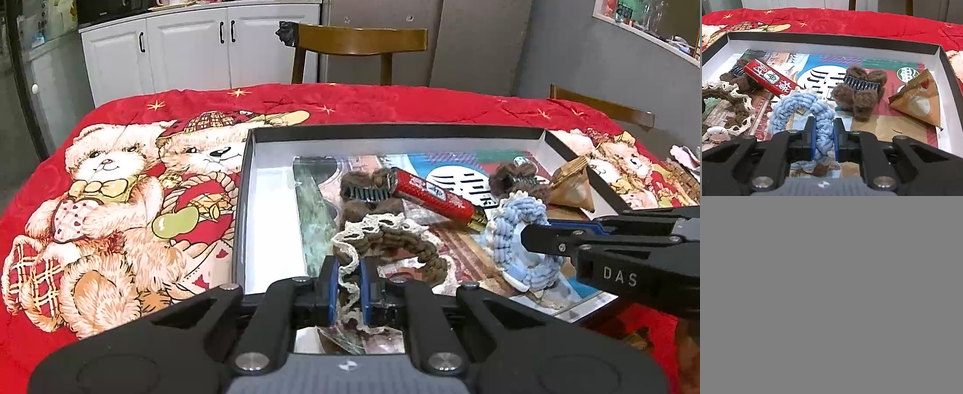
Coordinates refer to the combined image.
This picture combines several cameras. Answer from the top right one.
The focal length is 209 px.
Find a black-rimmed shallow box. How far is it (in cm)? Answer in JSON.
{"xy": [832, 38], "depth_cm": 27.5}
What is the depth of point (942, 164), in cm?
5.9
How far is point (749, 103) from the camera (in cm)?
20.7
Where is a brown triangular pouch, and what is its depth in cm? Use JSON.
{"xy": [918, 101], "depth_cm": 17.1}
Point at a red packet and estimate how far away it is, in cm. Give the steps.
Position in the image: (770, 77)
Endpoints: (765, 88), (776, 70)
Size in the image = sqrt((776 - 765)**2 + (88 - 70)**2) = 21 px
Real size ~ 2.3 cm
Depth = focal length * real size / size in the image = 209 * 2.3 / 21 = 22.9 cm
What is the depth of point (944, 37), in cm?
33.5
